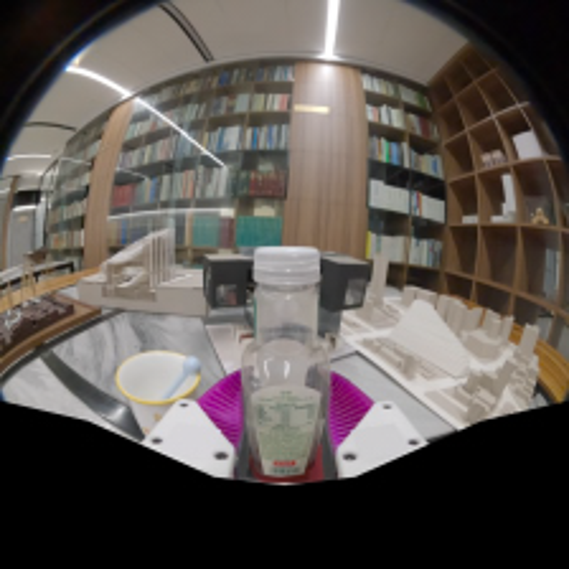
<question>the camera and the surface at <138, 186> more than 2.7 feet apart?
a. Yes
b. No</question>
<answer>a</answer>
<question>Could you figure out which of the surface at <417, 377> and the surface at <240, 344> is farther away?
a. the surface at <417, 377>
b. the surface at <240, 344></question>
<answer>b</answer>
<question>Given the surface at <151, 415> and the surface at <217, 237>, return the one closer to the camera.
a. the surface at <217, 237>
b. the surface at <151, 415></question>
<answer>b</answer>
<question>What's the distance from my viewpoint to the surface at <328, 123>?
a. 9.4 feet
b. 5.7 feet</question>
<answer>b</answer>
